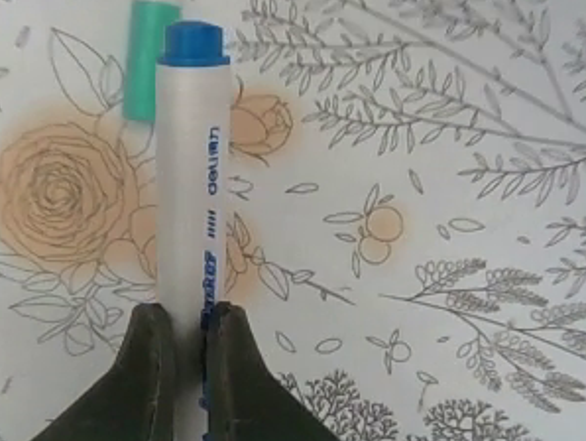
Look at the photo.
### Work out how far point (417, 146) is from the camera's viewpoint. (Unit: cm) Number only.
21.3

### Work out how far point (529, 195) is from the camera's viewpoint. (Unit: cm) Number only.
21.7

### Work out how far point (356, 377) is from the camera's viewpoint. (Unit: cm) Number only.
22.2

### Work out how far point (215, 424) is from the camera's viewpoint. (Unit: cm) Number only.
9.0

